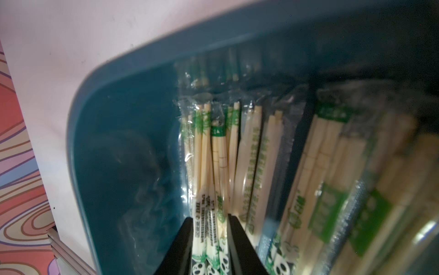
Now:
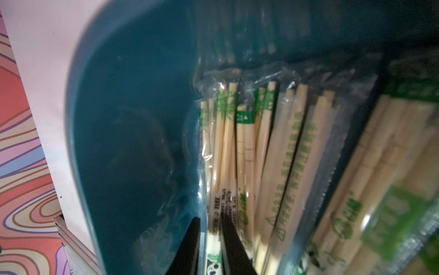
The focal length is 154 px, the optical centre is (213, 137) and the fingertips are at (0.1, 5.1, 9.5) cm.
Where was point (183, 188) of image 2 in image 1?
[169, 192]
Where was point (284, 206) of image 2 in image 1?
[252, 204]
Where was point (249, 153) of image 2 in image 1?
[222, 160]
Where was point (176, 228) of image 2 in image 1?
[163, 230]
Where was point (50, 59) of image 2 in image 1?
[49, 81]
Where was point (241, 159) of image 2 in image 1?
[217, 166]
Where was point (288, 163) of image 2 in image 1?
[252, 168]
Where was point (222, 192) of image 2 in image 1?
[201, 198]
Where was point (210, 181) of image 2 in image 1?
[192, 187]
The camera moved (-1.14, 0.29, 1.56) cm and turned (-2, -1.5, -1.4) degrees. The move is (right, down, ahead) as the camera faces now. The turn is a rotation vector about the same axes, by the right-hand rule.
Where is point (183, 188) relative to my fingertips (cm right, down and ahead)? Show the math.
In image 1: (169, 192)
Lens distortion: small
Without the rotation = (169, 192) rotated by (2, 1.5, 1.4) degrees = (173, 185)
Disparity in x = 173 - 183 = -10 px
Pixels from centre = 173 - 213 = -40 px
Depth = (focal length × move right - pixels from centre × move ahead) / disparity = (154 × (-1.14) - (-40) × 1.56) / (-10) = (-175.56 - (-62.4)) / (-10) = -113.16 / (-10) = 11.3 cm
Right of the camera ≈ -2.3 cm
Down from the camera ≈ 3.5 cm
From the fingertips = (right, down, depth) - fingertips = (-2.3, 3.5, 11.3) - (0.1, 5.1, 9.5) = (-2.4, -1.6, 1.8) cm
Between the fingers? no
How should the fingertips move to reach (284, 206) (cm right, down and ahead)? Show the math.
In image 1: (252, 204)
Lens distortion: small
Without the rotation = (252, 204) rotated by (2, 1.5, 1.4) degrees = (254, 199)
Disparity in x = 254 - 284 = -30 px
Pixels from centre = 254 - 213 = 41 px
Depth = (focal length × move right - pixels from centre × move ahead) / disparity = (154 × (-1.14) - 41 × 1.56) / (-30) = (-175.56 - 63.96) / (-30) = -239.52 / (-30) = 8.0 cm
Right of the camera ≈ 3.7 cm
Down from the camera ≈ 3.3 cm
From the fingertips = (right, down, depth) - fingertips = (3.7, 3.3, 8.0) - (0.1, 5.1, 9.5) = (3.6, -1.8, -1.5) cm
Between the fingers? no
